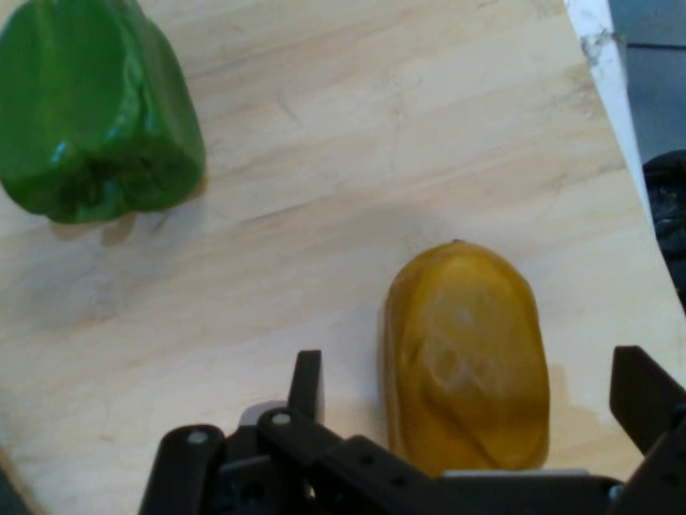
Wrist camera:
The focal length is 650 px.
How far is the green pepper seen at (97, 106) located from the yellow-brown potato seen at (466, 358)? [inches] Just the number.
6
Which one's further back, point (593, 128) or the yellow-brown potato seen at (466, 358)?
point (593, 128)
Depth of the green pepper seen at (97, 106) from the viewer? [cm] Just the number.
22
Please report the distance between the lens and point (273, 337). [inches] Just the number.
10
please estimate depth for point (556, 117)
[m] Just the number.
0.27
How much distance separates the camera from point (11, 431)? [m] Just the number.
0.27
